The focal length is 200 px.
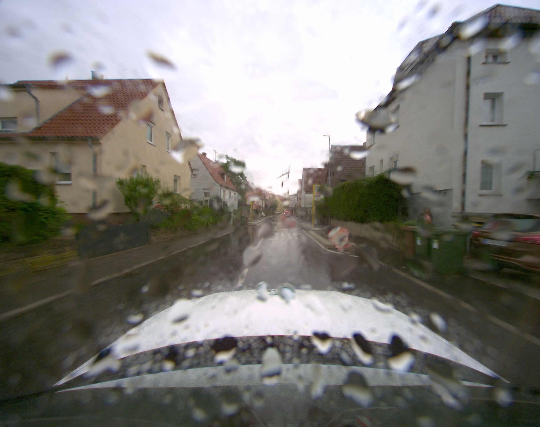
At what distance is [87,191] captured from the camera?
8802 mm

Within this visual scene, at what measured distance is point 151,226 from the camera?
919cm

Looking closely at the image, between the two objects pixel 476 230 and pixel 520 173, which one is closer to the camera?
pixel 476 230

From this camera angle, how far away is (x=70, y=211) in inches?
227

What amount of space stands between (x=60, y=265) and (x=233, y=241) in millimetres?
16597

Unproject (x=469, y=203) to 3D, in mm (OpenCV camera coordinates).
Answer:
(7610, -351, 7871)

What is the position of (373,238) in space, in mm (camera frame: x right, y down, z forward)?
(4757, 1237, 9621)

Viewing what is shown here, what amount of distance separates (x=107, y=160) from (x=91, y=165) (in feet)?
2.06

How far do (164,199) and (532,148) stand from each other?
53.9 ft

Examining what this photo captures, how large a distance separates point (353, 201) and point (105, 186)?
40.8ft

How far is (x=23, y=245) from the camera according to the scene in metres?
5.01

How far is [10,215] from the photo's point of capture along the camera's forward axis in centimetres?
454

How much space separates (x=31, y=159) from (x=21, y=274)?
7655 mm

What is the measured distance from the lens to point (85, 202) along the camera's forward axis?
8.81m

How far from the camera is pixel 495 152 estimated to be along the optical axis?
25.4 feet

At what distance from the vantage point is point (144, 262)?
6.22 m

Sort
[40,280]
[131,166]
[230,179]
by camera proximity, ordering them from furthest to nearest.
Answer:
[230,179]
[131,166]
[40,280]

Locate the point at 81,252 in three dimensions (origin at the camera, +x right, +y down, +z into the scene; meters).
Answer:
(-5.65, 1.16, 5.93)

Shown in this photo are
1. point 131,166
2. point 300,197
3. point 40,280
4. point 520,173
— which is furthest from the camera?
point 300,197

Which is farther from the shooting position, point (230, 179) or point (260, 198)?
point (260, 198)

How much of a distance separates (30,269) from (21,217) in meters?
1.22

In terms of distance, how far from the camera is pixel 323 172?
137ft

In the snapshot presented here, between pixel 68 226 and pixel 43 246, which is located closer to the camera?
pixel 43 246
